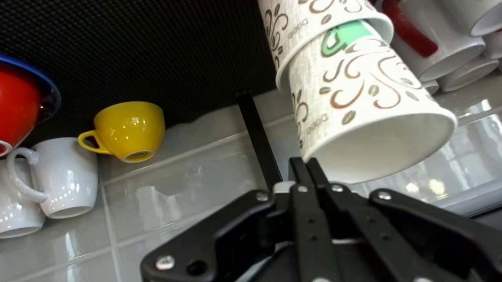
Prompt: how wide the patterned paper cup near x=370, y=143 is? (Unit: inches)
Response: 4.0 inches.

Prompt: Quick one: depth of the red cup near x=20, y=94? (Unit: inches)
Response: 9.8 inches.

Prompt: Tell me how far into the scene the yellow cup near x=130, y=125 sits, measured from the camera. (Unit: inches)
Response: 14.9 inches.

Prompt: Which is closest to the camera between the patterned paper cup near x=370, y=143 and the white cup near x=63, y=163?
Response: The patterned paper cup.

